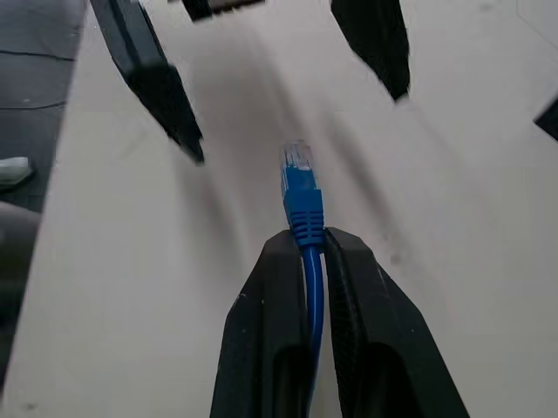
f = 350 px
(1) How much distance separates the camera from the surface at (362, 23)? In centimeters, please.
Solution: Looks like 12.8 cm.
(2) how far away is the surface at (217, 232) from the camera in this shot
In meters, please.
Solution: 0.167 m.
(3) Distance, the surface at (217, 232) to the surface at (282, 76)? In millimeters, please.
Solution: roughly 128 mm
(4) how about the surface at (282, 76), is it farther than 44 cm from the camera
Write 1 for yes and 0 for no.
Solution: 0
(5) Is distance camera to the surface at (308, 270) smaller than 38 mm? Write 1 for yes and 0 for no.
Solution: 0
